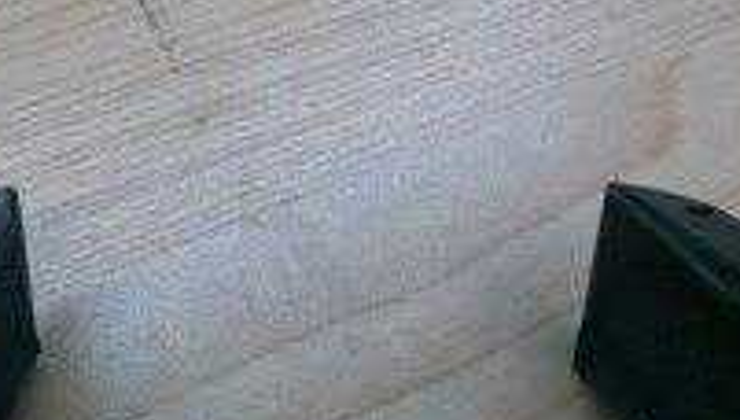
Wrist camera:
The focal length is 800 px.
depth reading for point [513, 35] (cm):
13.4
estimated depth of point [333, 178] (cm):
11.7
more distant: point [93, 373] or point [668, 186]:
point [668, 186]
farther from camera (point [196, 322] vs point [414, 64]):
point [414, 64]
